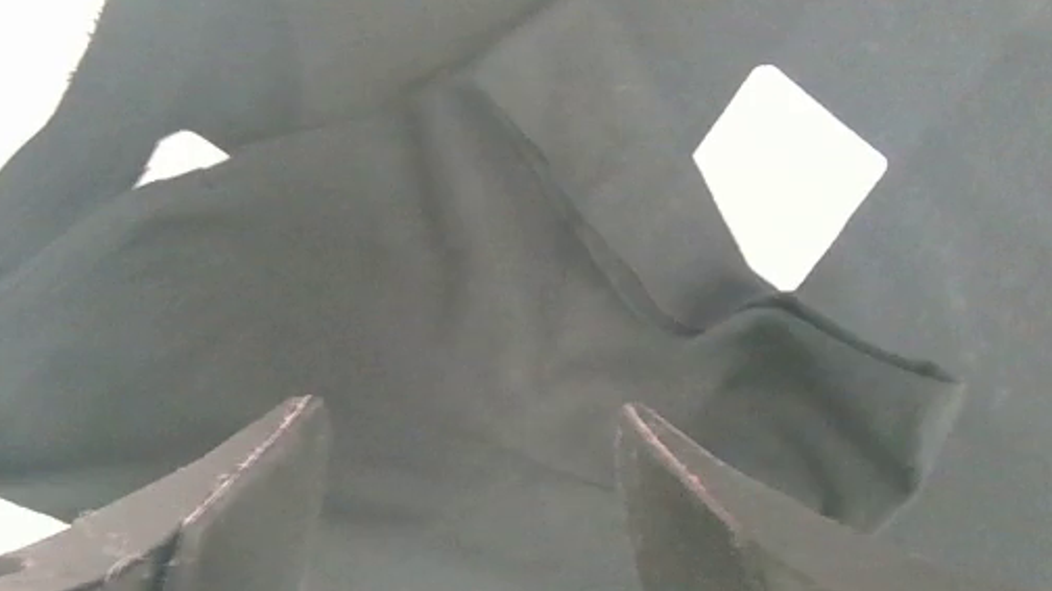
Prompt: Not the length, the width: how wide is the small white label at <787, 174>?
Response: About 2.0 inches

Prompt: Find the depth of the small white label at <787, 174>.
Response: About 9.7 inches

Prompt: For this image, determine the depth of the black fabric at <462, 38>.
Response: About 9.0 inches

